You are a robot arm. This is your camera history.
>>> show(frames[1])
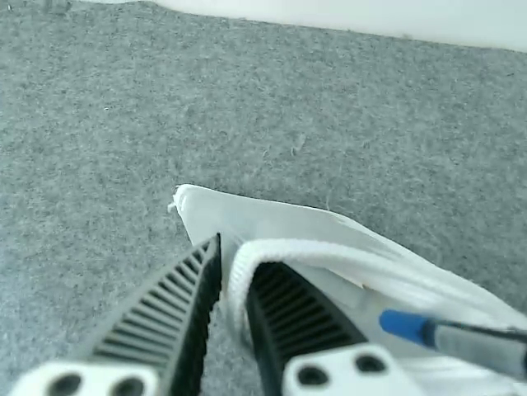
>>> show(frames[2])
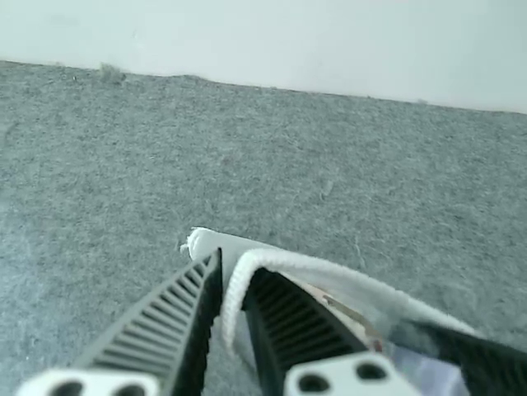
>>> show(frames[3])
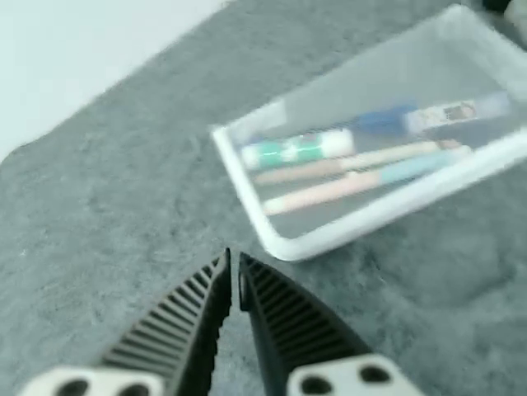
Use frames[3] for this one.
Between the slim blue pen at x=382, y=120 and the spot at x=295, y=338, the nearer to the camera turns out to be the spot at x=295, y=338.
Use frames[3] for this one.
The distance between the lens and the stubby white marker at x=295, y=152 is 10.3 inches.
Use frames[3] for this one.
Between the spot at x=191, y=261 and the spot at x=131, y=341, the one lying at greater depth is the spot at x=191, y=261.
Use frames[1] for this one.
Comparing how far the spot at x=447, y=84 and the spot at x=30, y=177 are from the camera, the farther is the spot at x=447, y=84.
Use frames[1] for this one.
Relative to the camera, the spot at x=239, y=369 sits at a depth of 10.2 inches.
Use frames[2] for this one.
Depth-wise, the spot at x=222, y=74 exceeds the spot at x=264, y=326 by 12.6 inches.
